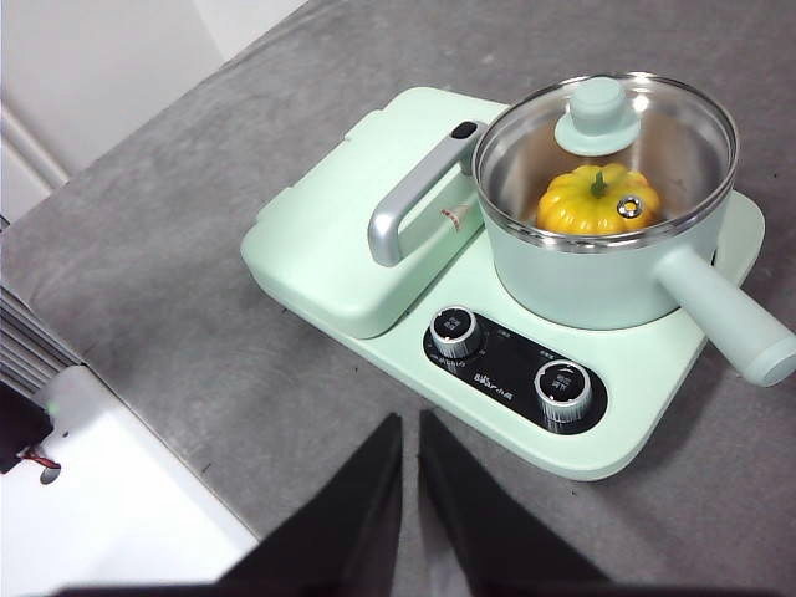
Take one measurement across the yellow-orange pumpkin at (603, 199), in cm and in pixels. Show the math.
Real size ≈ 7.8 cm
Edges: (539, 199), (659, 199)
Size in pixels = 659 - 539 = 120 px
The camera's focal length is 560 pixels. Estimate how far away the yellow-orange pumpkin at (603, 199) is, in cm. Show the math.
Depth = focal length · real size / size in pixels = 560 · 7.8 / 120 = 36.4 cm
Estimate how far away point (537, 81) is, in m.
0.657
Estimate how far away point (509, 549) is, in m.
0.072
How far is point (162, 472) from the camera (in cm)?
46.6
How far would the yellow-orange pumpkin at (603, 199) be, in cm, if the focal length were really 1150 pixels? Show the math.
Depth = focal length · real size / size in pixels = 1150 · 7.8 / 120 = 74.8 cm
